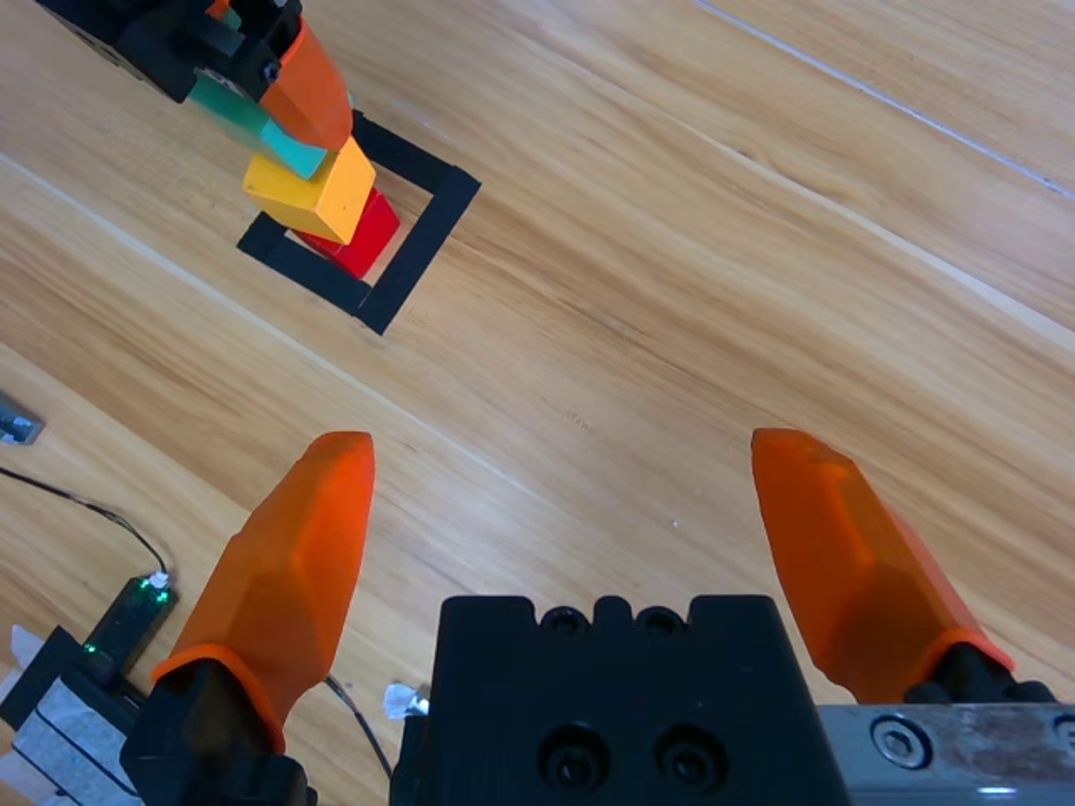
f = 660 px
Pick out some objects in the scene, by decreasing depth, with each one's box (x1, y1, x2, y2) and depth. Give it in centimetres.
red block: [292, 188, 400, 279], 34.5 cm
black electronic device: [79, 574, 176, 687], 34.2 cm
yellow block: [244, 138, 375, 243], 29.3 cm

